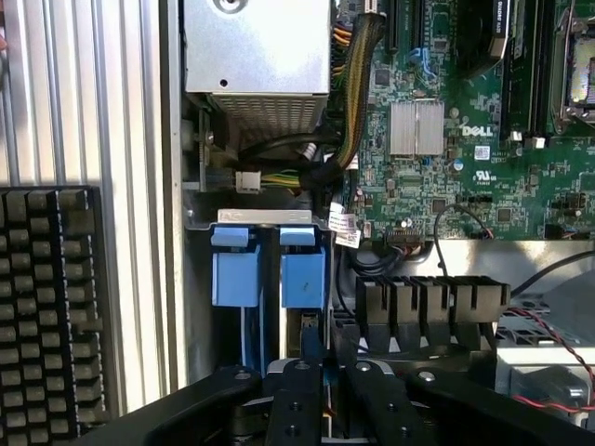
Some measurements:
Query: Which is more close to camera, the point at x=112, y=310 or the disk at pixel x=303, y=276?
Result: the disk at pixel x=303, y=276
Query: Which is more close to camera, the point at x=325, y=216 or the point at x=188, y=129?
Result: the point at x=188, y=129
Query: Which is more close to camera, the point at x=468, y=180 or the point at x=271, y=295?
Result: the point at x=271, y=295
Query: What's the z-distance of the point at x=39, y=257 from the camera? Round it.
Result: 0.30 meters
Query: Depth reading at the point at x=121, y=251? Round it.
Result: 0.33 meters
